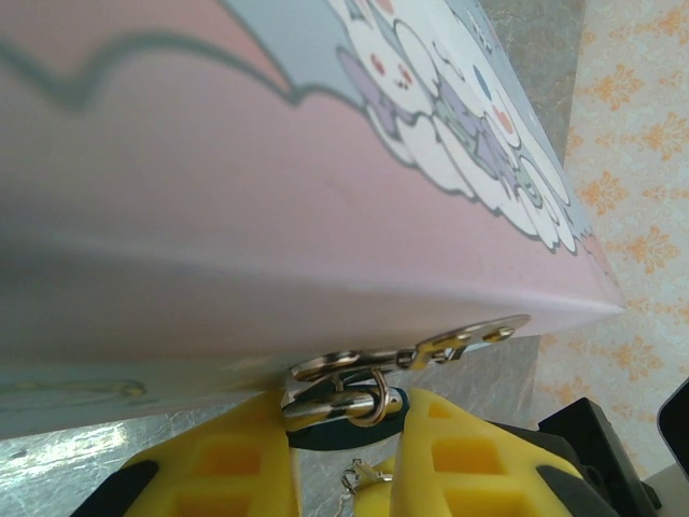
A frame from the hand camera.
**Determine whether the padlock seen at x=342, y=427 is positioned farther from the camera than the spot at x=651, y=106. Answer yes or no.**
No.

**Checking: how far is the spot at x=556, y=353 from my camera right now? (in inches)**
About 23.7 inches.

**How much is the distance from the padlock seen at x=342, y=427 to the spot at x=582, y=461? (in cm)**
About 11.9 centimetres.

